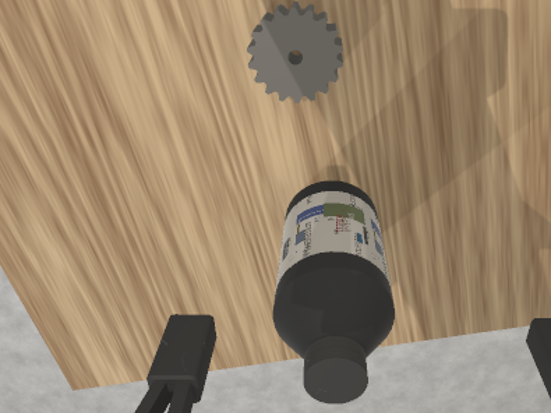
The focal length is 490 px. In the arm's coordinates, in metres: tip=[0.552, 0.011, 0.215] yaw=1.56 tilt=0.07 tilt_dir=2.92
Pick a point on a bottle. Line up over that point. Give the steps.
Bottle: pixel (332, 288)
Going straight down, the gripper lands at: (341, 71)
Error right in the image ~ -0.006 m
Error up in the image ~ -0.082 m
Image right, in the arm's axes = (cos(yaw), sin(yaw)) = (cos(1.56), sin(1.56)) = (0.011, 1.000)
Image up, in the arm's axes = (-sin(yaw), cos(yaw)) = (-1.000, 0.011)
Move = error right * image right + error up * image up = -0.006 * (0.011, 1.000) + (-0.082) * (-1.000, 0.011) = (0.082, -0.007) m
Goal = tip + move = (0.552, 0.011) + (0.082, -0.007) = (0.634, 0.004) m
Length of the move = sqrt(0.082**2 + (-0.007)**2) = 0.082 m
Already lined up (within 0.02 m)? 0.082 >= 0.02, so no
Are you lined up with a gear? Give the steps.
Gear: pixel (295, 67)
Going straight down, the gripper lands at: (341, 71)
Error right in the image ~ -0.026 m
Error up in the image ~ 0.009 m
Image right, in the arm's axes = (cos(yaw), sin(yaw)) = (cos(1.56), sin(1.56)) = (0.011, 1.000)
Image up, in the arm's axes = (-sin(yaw), cos(yaw)) = (-1.000, 0.011)
Move = error right * image right + error up * image up = -0.026 * (0.011, 1.000) + 0.009 * (-1.000, 0.011) = (-0.009, -0.026) m
Goal = tip + move = (0.552, 0.011) + (-0.009, -0.026) = (0.543, -0.015) m
Length of the move = sqrt((-0.009)**2 + (-0.026)**2) = 0.028 m
Lined up (within 0.02 m)? 0.028 >= 0.02, so no
